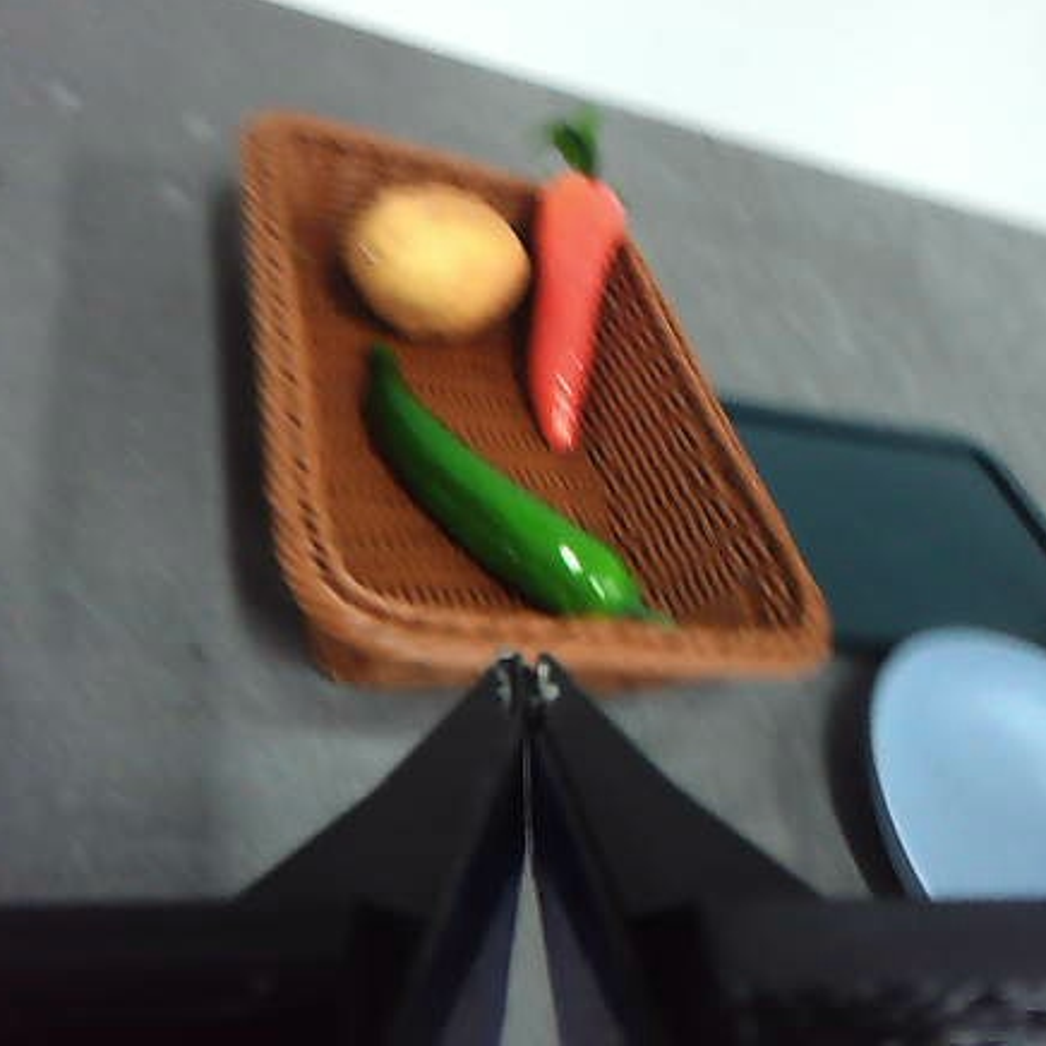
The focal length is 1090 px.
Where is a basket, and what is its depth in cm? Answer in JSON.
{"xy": [344, 617], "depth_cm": 28.9}
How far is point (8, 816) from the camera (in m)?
0.279
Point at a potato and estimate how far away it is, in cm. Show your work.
Location: (435, 260)
Edges: (375, 192), (493, 328)
Size in the image = sqrt((493 - 375)^2 + (328 - 192)^2) = 180 px
Physical size ≈ 7.6 cm
Distance = focal length * physical size / size in the image = 1090 * 7.6 / 180 = 46.0 cm
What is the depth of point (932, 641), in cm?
46.0
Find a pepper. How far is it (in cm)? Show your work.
Location: (497, 512)
Edges: (463, 550), (520, 485)
Size in the image = sqrt((520 - 463)^2 + (550 - 485)^2) = 86 px
Physical size ≈ 3.1 cm
Distance = focal length * physical size / size in the image = 1090 * 3.1 / 86 = 39.3 cm
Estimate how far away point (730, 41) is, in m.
0.817
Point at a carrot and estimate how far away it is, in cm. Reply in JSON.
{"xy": [572, 303], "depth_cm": 48.0}
